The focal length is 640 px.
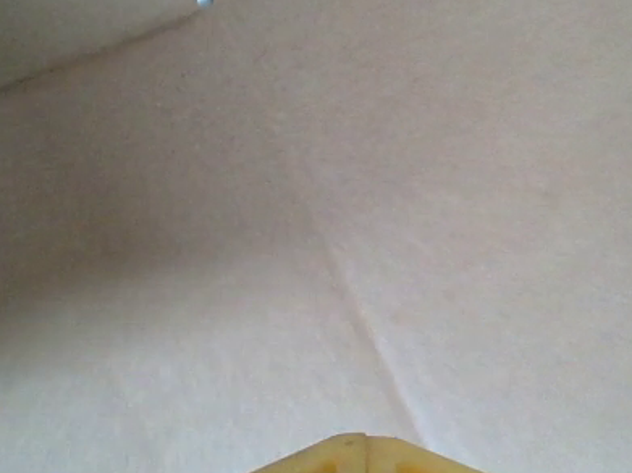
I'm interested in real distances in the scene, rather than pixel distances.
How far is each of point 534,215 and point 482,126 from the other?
2.8 cm

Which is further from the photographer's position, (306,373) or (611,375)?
(611,375)

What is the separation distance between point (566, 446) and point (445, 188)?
8.2 centimetres

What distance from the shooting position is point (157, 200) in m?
0.131

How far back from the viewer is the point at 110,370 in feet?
0.425

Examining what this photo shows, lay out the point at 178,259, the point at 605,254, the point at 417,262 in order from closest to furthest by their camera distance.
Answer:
the point at 178,259, the point at 417,262, the point at 605,254

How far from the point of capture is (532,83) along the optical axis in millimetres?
163

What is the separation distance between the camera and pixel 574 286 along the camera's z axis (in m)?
0.172

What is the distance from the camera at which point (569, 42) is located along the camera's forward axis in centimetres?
16.7

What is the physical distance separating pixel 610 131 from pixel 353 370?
98 millimetres

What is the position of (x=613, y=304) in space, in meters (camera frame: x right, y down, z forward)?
(0.085, 0.019, 0.177)

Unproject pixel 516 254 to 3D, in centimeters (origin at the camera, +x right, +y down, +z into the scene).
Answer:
(5.2, 0.5, 16.4)

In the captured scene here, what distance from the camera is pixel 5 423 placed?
123 mm

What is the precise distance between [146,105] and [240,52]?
0.023 metres

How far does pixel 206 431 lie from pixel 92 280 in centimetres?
4.0

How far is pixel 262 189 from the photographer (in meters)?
0.139

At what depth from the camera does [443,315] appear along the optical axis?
157mm

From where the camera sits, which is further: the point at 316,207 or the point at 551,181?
the point at 551,181

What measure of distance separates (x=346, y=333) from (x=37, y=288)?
6.6 cm

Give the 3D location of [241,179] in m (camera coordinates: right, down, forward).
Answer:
(-0.016, -0.012, 0.137)

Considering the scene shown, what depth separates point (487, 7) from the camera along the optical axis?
6.17 inches

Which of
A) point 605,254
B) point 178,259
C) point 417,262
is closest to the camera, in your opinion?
point 178,259

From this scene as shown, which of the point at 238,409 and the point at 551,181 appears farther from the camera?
the point at 551,181
